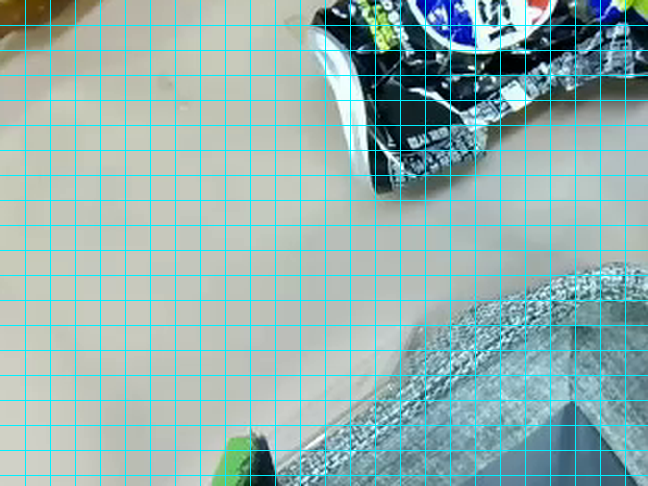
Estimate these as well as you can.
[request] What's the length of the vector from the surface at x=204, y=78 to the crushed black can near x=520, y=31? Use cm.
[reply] ~13.0 cm
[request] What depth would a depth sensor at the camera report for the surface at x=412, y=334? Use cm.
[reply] ~24.5 cm
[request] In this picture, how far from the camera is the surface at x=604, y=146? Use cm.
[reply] ~23.1 cm
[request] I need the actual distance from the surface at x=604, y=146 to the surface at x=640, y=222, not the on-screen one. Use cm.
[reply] ~2.8 cm
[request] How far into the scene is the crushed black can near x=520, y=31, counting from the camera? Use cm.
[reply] ~20.4 cm
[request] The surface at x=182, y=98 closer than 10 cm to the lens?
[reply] no
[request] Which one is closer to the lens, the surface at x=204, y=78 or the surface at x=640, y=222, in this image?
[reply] the surface at x=640, y=222
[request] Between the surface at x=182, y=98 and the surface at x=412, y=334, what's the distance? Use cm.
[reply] ~13.0 cm
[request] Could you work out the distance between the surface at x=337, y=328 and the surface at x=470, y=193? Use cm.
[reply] ~6.6 cm
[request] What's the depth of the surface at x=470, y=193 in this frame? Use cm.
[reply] ~24.4 cm
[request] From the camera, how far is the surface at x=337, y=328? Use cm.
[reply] ~25.4 cm
